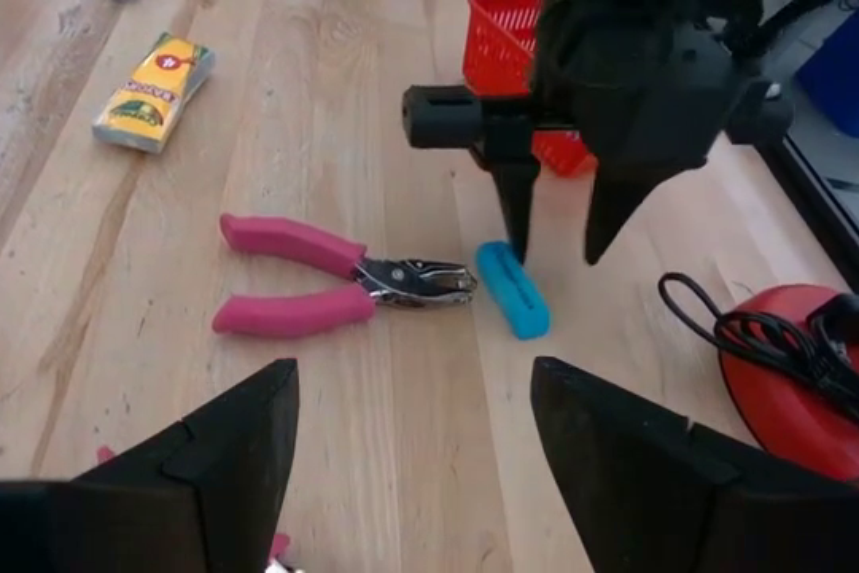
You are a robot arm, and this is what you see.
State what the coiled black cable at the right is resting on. A round red object
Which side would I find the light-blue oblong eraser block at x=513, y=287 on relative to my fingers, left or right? right
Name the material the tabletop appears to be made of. Light-colored wood
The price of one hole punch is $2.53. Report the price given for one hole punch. The price given for one hole punch is $2.53.
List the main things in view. In view are a hole punch with pink handles, a small blue block, a yellow crayon box, a red basket, a round red object with a black cable, and black gripper parts on a wooden table.
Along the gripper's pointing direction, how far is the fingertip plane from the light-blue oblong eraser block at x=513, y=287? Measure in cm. roughly 16.7 centimetres
